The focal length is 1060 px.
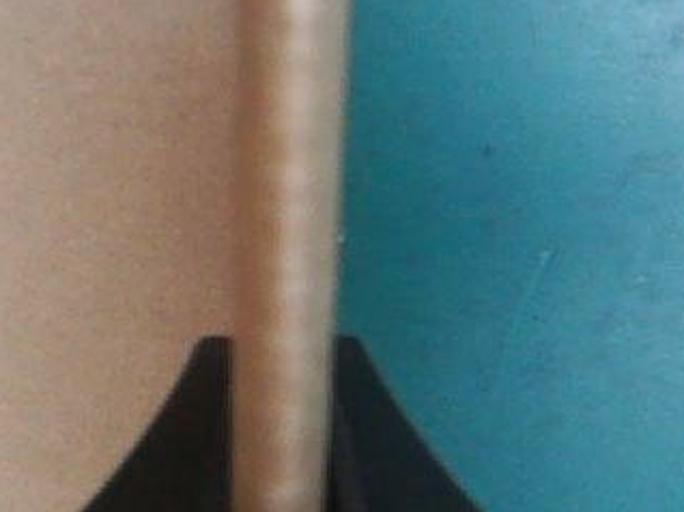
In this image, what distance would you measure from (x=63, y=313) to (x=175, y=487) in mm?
93

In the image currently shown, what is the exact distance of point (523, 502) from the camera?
0.597ft

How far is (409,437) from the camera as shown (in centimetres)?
9.9

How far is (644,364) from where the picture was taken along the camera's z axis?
17.2 centimetres

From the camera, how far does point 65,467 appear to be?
184 millimetres

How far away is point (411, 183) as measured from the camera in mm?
167

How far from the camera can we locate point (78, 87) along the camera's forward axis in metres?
0.162

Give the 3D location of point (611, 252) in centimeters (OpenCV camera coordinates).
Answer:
(4.1, -0.1, 16.7)

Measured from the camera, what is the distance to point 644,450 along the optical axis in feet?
0.581

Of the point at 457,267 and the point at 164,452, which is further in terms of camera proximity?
the point at 457,267

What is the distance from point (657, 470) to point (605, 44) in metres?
0.068

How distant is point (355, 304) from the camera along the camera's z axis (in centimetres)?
17.4

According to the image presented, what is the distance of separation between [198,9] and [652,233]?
3.02 inches

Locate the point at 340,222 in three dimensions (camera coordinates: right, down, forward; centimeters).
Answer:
(0.0, -0.5, 17.0)

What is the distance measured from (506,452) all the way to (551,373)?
1.6cm

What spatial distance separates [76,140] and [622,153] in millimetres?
84

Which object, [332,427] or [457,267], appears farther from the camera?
[457,267]

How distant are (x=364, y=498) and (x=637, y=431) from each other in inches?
3.89

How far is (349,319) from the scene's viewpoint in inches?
6.90

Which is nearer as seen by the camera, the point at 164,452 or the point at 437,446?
the point at 164,452

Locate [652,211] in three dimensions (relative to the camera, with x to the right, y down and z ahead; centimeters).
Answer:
(4.7, -0.7, 16.5)
